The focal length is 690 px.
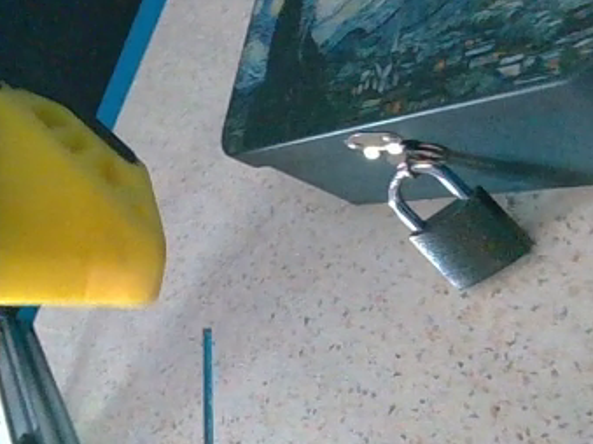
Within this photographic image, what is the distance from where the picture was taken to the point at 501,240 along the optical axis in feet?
0.812

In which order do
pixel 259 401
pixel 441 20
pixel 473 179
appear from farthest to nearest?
pixel 259 401, pixel 473 179, pixel 441 20

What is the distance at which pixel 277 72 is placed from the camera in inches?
11.10

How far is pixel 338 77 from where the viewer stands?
0.248 meters

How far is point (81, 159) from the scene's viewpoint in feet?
0.516

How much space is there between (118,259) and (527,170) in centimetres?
14.8

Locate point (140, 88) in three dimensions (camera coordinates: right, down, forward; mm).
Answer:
(-143, -122, 625)

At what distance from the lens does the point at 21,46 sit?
2.233 feet

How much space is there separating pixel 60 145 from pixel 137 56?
565 mm

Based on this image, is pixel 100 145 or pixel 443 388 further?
pixel 443 388

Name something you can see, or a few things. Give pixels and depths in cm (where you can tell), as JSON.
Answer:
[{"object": "dark blue tin", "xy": [464, 4], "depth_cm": 21.1}, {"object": "small hasp", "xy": [385, 144], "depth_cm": 23.7}, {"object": "key", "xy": [207, 406]}, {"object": "padlock", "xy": [467, 236], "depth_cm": 25.1}]

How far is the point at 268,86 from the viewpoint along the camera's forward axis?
28.5 centimetres

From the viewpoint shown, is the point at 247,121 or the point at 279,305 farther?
the point at 279,305

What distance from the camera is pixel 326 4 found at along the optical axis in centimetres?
26.9

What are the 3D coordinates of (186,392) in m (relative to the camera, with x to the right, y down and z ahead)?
(-0.066, 0.102, 0.401)

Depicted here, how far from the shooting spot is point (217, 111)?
1.598ft

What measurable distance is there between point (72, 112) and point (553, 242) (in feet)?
0.551

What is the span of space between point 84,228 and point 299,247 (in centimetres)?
21.4
